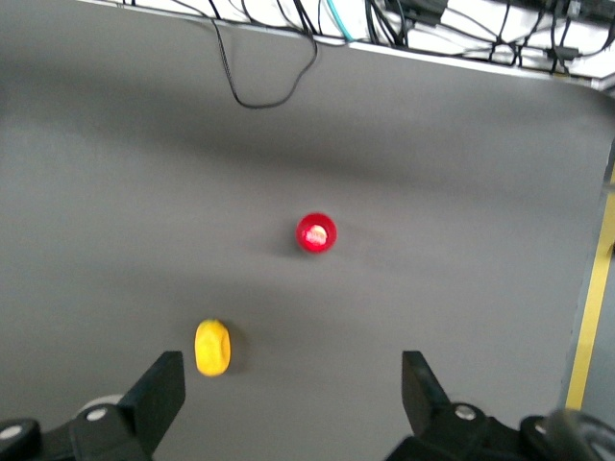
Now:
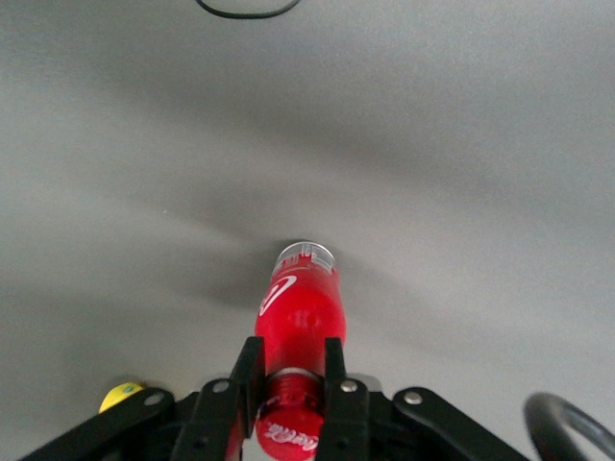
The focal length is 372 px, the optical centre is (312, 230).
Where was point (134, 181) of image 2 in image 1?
[209, 197]
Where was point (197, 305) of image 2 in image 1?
[247, 266]
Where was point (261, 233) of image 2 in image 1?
[281, 219]
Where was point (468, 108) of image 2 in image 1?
[386, 138]
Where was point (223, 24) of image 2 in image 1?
[253, 111]
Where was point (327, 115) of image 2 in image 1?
[311, 151]
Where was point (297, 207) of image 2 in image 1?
[300, 202]
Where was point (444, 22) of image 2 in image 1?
[366, 98]
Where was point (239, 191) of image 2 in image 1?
[267, 196]
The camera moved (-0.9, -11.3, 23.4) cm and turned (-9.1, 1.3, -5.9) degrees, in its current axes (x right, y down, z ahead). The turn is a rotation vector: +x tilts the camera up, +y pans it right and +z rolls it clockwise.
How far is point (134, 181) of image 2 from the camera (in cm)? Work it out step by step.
In image 1: (209, 197)
Lens distortion: small
With the camera's turn undone = (209, 197) rotated by (9.1, -1.3, 5.9) degrees = (204, 124)
Disparity in x = 204 − 134 = 70 px
Pixels from centre = 204 − 312 = -108 px
Depth = (focal length × move right − pixels from centre × move ahead) / disparity = (372 × (-0.9) − (-108) × 23.4) / 70 = (-334.8 − (-2527.2)) / 70 = 2192.4 / 70 = 31.3 cm
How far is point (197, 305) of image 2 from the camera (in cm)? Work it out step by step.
In image 1: (247, 266)
Lens distortion: small
With the camera's turn undone = (247, 266) rotated by (9.1, -1.3, 5.9) degrees = (238, 200)
Disparity in y = 200 − 305 = -105 px
Pixels from centre = 200 − 230 = -30 px
Depth = (focal length × move down − pixels from centre × move ahead) / disparity = (372 × (-11.3) − (-30) × 23.4) / (-105) = (-4203.6 − (-702)) / (-105) = -3501.6 / (-105) = 33.3 cm
